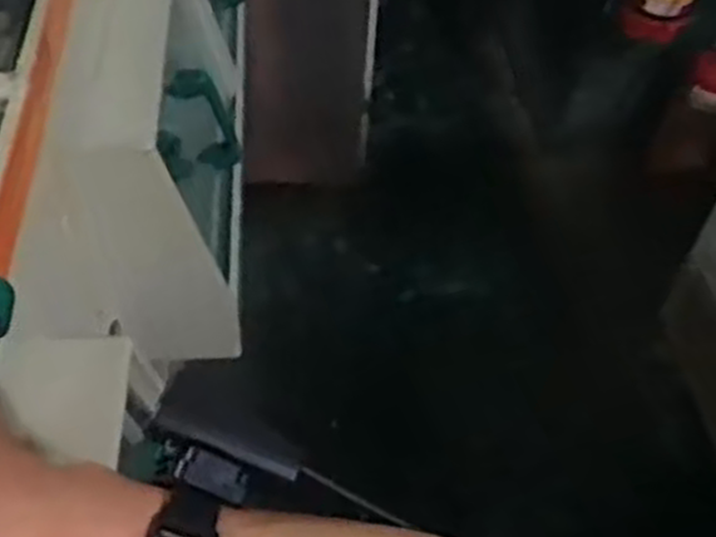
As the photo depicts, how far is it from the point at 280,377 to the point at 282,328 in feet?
0.378

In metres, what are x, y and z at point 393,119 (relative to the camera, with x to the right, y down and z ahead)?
(0.087, -0.373, 2.258)

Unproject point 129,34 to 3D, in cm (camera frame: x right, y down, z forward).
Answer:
(-24.9, -25.6, 98.5)

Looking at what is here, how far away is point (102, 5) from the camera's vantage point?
973 mm

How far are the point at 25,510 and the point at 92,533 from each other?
1.08 inches

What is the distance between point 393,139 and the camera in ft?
7.478

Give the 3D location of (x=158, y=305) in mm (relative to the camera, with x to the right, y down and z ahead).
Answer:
(-231, 41, 1065)

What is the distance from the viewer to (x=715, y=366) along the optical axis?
1.709 m

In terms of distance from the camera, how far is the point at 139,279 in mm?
1045

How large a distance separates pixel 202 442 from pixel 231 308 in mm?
703

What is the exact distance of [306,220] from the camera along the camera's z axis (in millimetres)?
2094

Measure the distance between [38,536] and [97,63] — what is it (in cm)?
70.6

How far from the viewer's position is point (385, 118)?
2.264 meters

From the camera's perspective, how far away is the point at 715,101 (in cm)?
201.0

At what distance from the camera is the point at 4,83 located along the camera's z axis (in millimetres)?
665

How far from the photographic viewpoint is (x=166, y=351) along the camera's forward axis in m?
1.084
